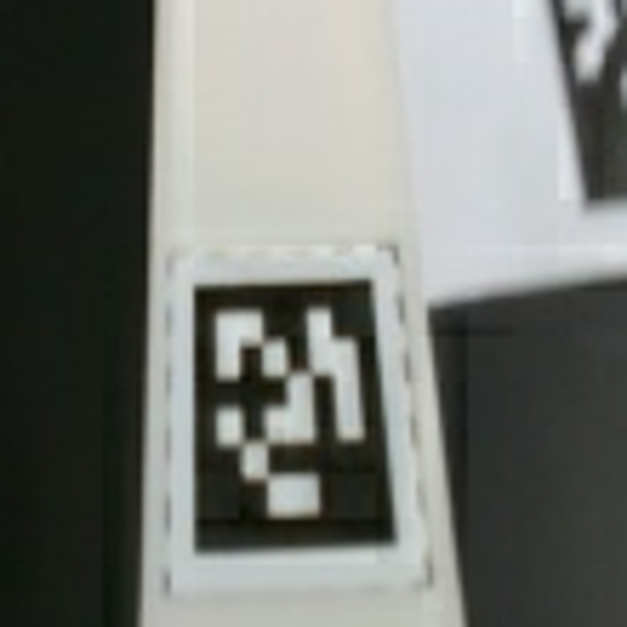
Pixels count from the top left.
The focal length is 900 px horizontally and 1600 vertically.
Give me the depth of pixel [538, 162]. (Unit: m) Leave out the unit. 0.248
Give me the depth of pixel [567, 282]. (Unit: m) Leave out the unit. 0.240
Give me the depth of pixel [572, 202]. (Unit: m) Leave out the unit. 0.246
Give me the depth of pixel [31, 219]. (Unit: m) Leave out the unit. 0.222
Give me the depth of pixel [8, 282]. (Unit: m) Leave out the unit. 0.217
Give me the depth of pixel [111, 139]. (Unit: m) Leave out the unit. 0.231
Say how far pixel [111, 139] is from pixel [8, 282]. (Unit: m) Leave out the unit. 0.034
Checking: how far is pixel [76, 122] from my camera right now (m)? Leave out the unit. 0.231
